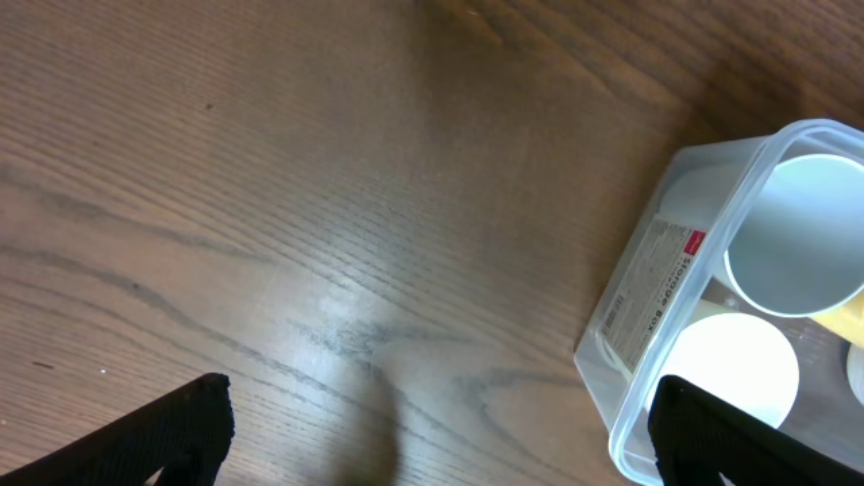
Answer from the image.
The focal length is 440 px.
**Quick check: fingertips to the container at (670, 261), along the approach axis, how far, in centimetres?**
Roughly 12.6 centimetres.

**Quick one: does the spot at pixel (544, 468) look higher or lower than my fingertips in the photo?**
Lower.

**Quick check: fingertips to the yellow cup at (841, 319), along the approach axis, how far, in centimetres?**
Roughly 11.1 centimetres.

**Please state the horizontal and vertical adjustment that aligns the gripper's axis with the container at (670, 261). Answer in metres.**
Right by 0.121 metres, down by 0.034 metres.

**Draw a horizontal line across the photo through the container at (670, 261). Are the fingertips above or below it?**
Below.

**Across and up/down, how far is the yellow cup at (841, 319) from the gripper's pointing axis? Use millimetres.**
Right by 207 millimetres, down by 59 millimetres.

